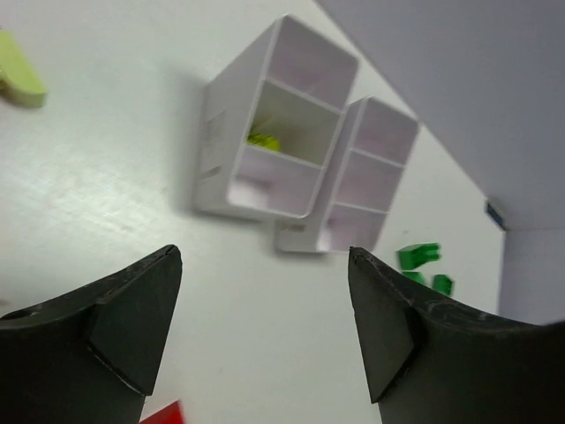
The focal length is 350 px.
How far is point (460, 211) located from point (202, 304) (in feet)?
1.900

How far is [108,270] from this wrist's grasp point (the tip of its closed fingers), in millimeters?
208

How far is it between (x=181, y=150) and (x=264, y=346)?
23.1 cm

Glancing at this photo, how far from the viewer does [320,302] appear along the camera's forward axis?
446mm

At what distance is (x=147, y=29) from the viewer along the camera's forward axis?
0.339m

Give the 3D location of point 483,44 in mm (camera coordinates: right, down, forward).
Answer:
(284, -234, 470)

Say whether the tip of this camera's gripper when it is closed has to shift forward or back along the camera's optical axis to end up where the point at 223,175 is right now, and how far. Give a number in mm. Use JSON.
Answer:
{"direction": "forward", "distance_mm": 152}

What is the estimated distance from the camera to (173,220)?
33.9 centimetres

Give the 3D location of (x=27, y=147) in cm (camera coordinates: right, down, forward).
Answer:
(-19.7, -5.4, 27.2)

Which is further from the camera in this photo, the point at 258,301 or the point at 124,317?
the point at 258,301

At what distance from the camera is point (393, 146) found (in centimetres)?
39.5

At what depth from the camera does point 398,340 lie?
3.44 inches

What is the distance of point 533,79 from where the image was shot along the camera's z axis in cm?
49.2

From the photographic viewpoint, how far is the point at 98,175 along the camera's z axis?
0.301 m

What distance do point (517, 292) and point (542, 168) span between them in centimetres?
32.2

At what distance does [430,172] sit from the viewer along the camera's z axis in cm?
64.2

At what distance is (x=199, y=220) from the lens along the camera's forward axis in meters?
0.356

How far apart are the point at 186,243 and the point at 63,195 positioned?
0.378 feet

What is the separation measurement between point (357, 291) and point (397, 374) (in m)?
0.045

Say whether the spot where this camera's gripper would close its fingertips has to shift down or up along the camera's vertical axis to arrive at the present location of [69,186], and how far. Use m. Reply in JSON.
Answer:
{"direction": "up", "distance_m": 0.041}

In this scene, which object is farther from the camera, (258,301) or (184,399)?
(258,301)

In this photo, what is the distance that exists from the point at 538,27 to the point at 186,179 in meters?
0.469

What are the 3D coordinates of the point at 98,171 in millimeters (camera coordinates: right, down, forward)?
(-155, -38, 301)

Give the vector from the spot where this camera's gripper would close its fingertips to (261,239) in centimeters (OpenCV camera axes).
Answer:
(-1.1, 1.1, 25.0)

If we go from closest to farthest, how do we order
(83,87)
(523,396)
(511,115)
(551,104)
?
1. (523,396)
2. (83,87)
3. (551,104)
4. (511,115)

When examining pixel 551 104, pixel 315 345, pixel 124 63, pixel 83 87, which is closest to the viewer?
pixel 83 87
